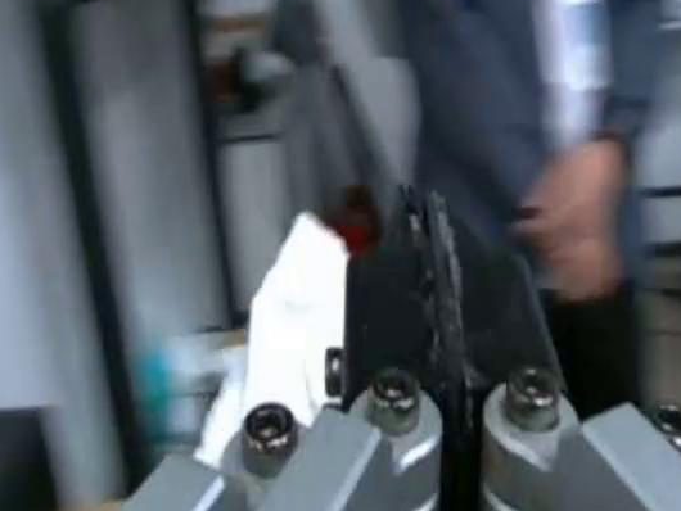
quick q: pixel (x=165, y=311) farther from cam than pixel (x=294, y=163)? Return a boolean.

False

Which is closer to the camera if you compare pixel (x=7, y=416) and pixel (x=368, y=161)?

Pixel (x=7, y=416).

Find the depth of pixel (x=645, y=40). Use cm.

87 cm.

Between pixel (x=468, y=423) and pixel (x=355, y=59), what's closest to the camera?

Pixel (x=468, y=423).

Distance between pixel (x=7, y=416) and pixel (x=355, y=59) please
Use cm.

215 cm.

